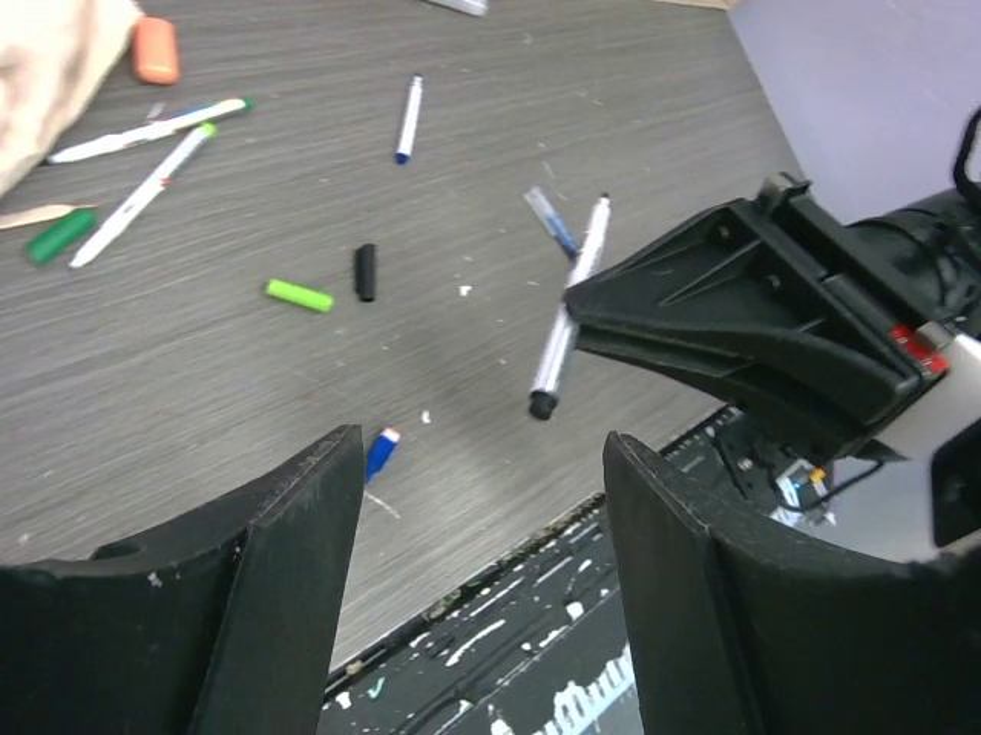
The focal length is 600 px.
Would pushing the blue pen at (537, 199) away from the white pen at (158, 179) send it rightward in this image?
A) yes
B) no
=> A
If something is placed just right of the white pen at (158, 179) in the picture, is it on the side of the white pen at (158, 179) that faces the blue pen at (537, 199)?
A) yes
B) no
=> A
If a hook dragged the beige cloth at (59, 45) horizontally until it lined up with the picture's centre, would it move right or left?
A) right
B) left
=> A
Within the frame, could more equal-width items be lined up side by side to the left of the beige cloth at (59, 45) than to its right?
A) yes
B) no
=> B
